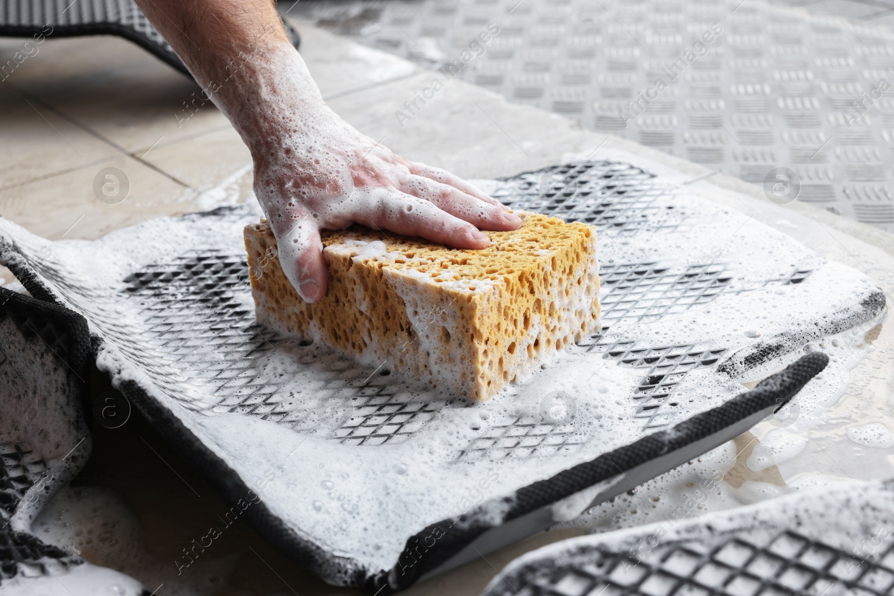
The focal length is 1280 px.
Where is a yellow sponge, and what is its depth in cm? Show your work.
Pixel: (441, 300)
Endpoints: (253, 295), (597, 303)
Span in pixels = √((597 − 253)² + (303 − 295)²) = 344 px
Real span ≈ 20.0 cm
Distance from the camera = focal length × real span / span in pixels = 1280 × 20.0 / 344 = 74.4 cm
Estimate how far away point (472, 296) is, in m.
0.695
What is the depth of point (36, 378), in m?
0.704
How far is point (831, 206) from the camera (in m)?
0.952
